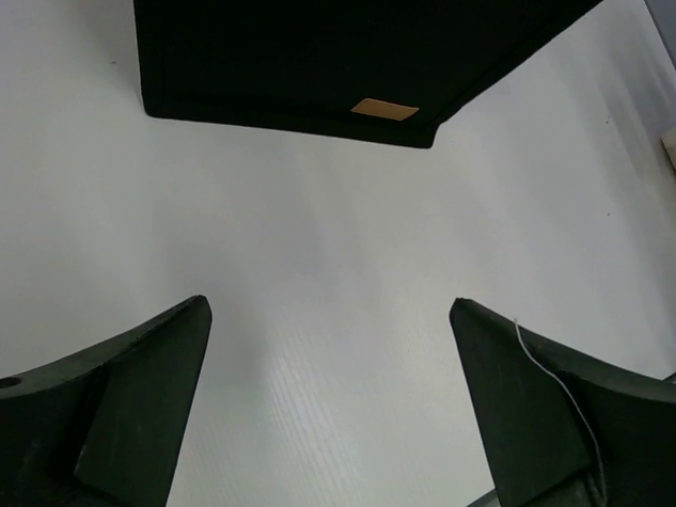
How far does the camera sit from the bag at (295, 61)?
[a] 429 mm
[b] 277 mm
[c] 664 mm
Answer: b
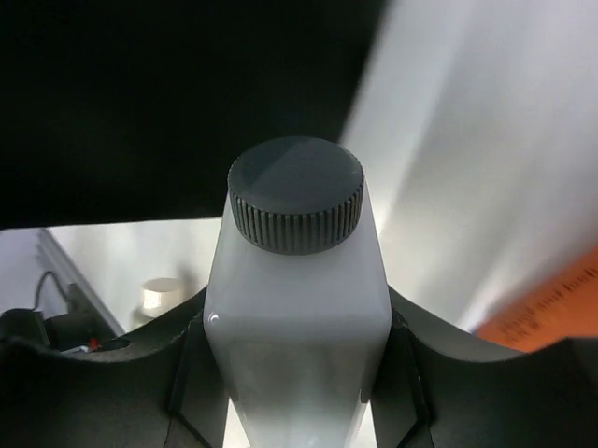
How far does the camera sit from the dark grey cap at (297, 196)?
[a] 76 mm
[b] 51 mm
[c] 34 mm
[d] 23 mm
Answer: a
